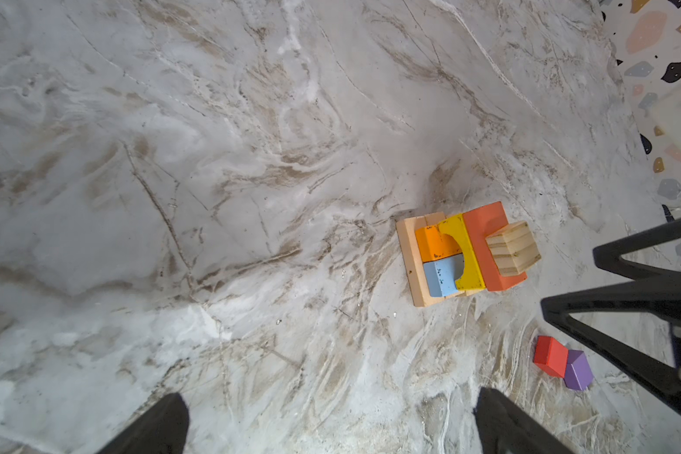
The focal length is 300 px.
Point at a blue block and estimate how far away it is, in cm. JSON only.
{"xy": [444, 270], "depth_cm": 25.2}
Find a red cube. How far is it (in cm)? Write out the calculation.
Pixel: (552, 354)
Edges: (535, 353), (566, 359)
Span in pixels = √((566 - 535)² + (359 - 353)²) = 32 px
Real span ≈ 3.4 cm
Depth = focal length · real span / span in pixels = 300 · 3.4 / 32 = 31.9 cm
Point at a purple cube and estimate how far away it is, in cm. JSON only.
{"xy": [578, 372], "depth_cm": 32.5}
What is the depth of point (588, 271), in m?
0.391
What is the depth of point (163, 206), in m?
0.204
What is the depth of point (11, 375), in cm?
16.0
